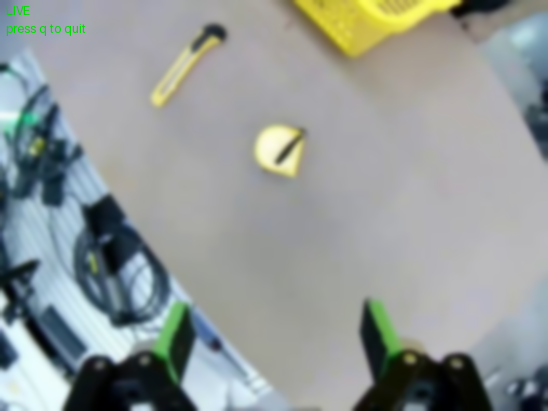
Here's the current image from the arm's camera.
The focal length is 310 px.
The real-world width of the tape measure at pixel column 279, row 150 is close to 59mm.
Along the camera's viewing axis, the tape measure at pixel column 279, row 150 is 382mm out.
